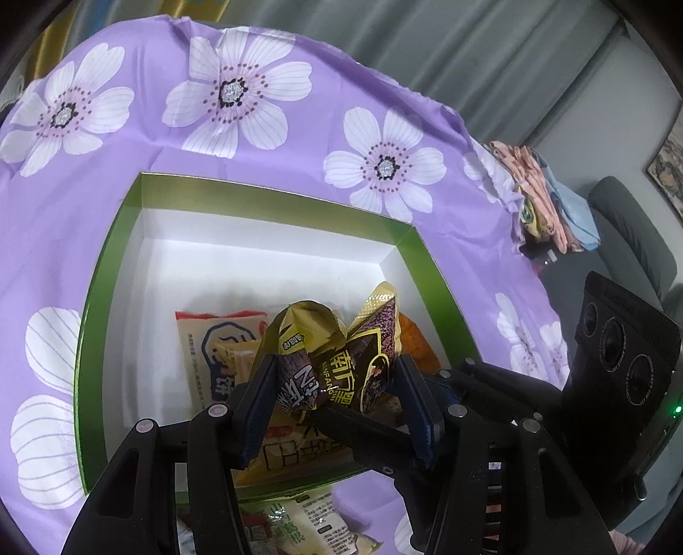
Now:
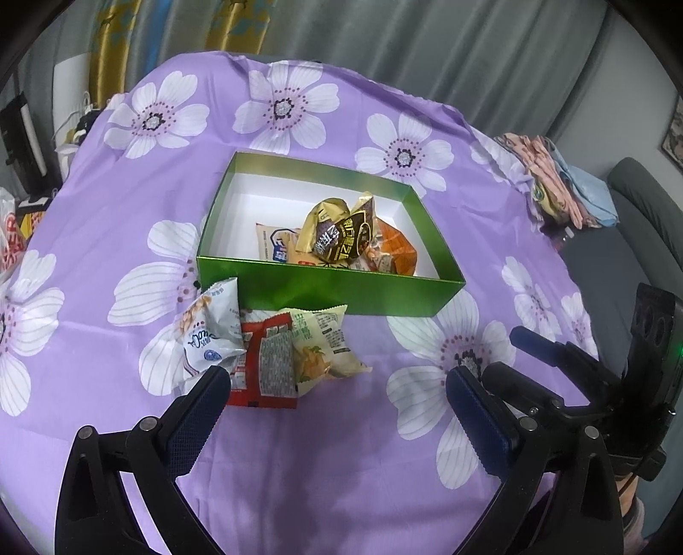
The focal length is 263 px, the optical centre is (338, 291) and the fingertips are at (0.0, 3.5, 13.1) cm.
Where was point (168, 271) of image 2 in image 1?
[61, 416]
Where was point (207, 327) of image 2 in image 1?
out of view
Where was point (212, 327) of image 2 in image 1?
out of view
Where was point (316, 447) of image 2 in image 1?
out of view
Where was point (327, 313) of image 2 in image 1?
[319, 499]
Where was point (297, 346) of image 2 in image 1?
[287, 550]
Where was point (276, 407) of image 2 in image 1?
out of view
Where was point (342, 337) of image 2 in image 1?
[348, 537]
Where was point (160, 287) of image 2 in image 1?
[60, 446]
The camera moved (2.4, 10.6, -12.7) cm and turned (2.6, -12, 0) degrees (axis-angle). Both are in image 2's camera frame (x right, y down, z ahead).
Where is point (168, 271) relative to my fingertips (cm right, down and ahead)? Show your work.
Match in image 1: (61, 416)
Lens distortion: too large to triangulate
Depth by eye ≈ 23.7 cm
Right of the camera ≈ -18.1 cm
Down from the camera ≈ -2.1 cm
Offset = (right, down, depth) - fingertips = (-18.1, -2.1, 23.7) - (0.0, 3.5, 13.1) = (-18.1, -5.6, 10.6) cm
Between the fingers? no
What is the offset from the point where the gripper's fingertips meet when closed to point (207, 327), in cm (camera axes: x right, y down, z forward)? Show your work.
Match in image 1: out of view, so can't triangulate
Depth by eye ≈ 17.3 cm
Right of the camera ≈ -9.5 cm
Down from the camera ≈ 2.6 cm
Offset = (right, down, depth) - fingertips = (-9.5, 2.6, 17.3) - (0.0, 3.5, 13.1) = (-9.5, -0.9, 4.2) cm
Between the fingers? no
